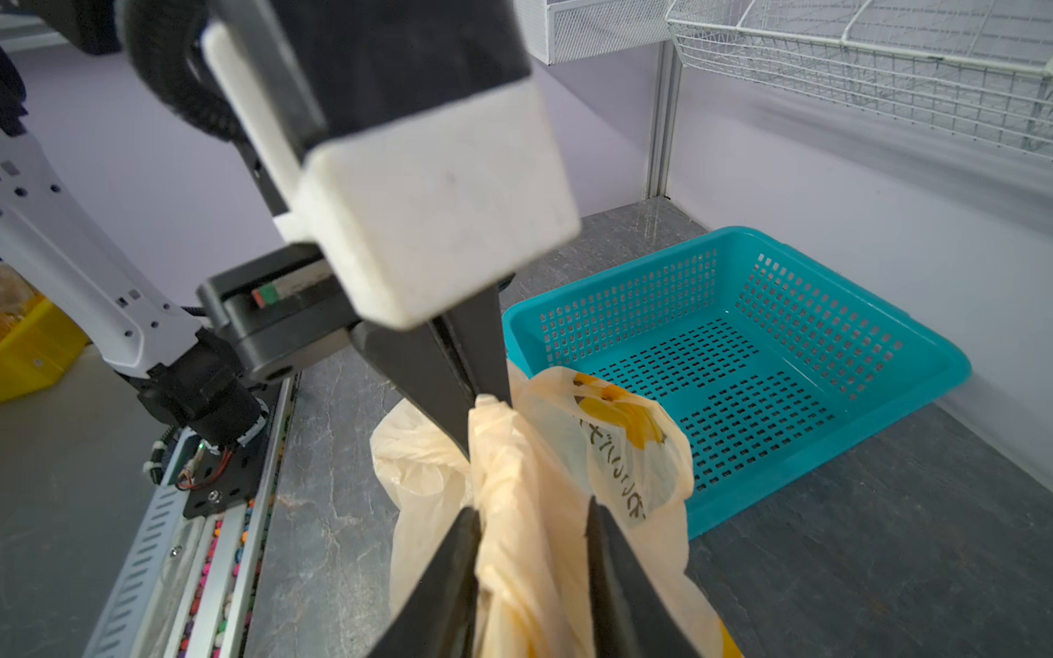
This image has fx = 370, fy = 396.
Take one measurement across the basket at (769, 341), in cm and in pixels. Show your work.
Physical size ≈ 27.1 cm
Opposite edges: (673, 246), (805, 474)
Size in pixels = √((805 - 673)² + (474 - 246)²) = 263 px
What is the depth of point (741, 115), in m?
0.58
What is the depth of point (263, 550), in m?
0.38
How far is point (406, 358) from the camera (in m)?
0.11
